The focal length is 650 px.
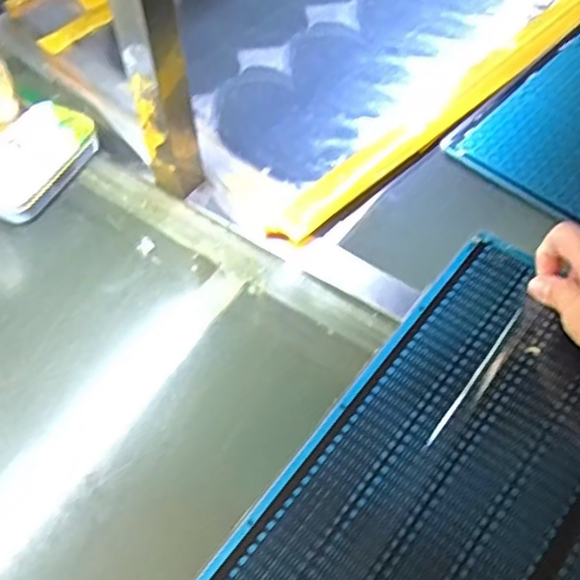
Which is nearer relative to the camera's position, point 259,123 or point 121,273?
point 121,273

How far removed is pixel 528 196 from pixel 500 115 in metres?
0.089

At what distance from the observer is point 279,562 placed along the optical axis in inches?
14.49

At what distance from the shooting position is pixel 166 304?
48.8 cm

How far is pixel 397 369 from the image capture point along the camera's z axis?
1.476 ft

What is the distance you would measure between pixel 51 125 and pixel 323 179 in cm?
22.2

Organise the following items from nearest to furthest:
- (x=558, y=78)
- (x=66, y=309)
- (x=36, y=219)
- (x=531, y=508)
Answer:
(x=531, y=508) < (x=66, y=309) < (x=36, y=219) < (x=558, y=78)

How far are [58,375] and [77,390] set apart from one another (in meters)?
0.018

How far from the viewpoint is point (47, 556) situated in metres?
0.370

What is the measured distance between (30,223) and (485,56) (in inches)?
17.08

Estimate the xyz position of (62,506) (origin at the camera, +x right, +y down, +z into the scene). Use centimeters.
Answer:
(-14.4, 13.8, 39.1)

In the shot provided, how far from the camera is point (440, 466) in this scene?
0.406m

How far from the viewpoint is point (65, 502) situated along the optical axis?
0.393 meters

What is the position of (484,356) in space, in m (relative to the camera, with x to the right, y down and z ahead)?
(0.136, 0.050, 0.455)

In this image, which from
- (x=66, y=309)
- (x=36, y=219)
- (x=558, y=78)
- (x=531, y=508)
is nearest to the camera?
(x=531, y=508)

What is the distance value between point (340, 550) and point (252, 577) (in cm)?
5.6

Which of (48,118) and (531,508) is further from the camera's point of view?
(48,118)

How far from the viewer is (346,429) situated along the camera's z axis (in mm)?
422

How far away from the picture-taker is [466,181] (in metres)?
0.561

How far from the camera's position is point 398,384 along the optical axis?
17.44 inches

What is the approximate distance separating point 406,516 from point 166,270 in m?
0.254

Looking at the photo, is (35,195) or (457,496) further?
(35,195)

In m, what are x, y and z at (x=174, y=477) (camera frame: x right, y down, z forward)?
(-0.074, 0.122, 0.402)
